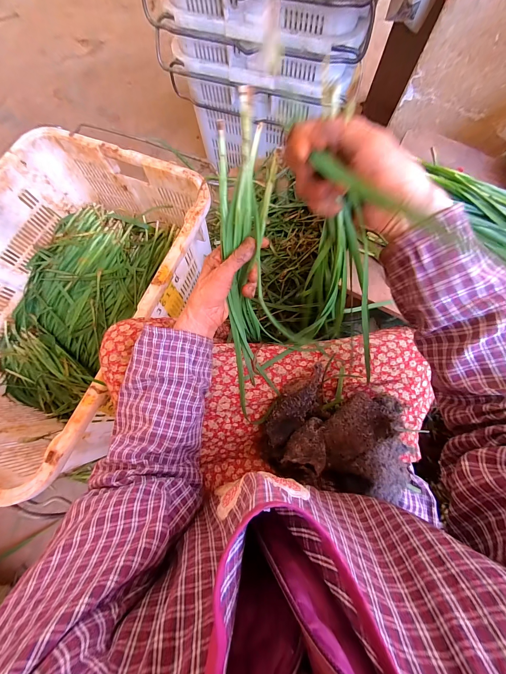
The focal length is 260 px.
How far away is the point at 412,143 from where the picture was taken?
552 millimetres

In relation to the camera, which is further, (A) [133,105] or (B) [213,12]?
(A) [133,105]

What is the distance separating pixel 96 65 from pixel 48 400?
65.07 inches

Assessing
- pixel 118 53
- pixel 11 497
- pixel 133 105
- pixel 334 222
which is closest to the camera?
pixel 334 222

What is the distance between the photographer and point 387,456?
0.371 metres

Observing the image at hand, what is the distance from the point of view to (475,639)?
130 millimetres

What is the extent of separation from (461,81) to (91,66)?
1.654 meters

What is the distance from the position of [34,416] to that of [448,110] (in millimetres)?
1307

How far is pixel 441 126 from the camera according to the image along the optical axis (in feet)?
2.080

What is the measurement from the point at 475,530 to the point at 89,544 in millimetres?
316

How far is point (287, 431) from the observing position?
371 mm

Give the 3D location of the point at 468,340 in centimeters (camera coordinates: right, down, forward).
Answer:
(18.4, 0.3, 22.0)

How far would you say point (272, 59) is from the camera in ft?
2.055

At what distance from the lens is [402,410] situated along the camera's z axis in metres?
0.395

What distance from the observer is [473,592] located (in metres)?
0.147

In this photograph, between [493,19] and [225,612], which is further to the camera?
[493,19]

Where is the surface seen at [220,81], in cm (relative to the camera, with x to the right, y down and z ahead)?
(-8.8, -68.7, 68.9)

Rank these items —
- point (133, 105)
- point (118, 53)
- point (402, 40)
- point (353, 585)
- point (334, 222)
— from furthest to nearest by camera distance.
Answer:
1. point (118, 53)
2. point (133, 105)
3. point (402, 40)
4. point (334, 222)
5. point (353, 585)

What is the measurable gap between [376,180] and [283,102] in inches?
28.12

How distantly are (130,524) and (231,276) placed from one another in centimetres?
26.5

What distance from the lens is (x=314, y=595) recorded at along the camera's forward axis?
141 mm

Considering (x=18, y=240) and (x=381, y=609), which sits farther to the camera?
(x=18, y=240)

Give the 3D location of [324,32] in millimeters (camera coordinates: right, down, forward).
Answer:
(155, -661, 557)
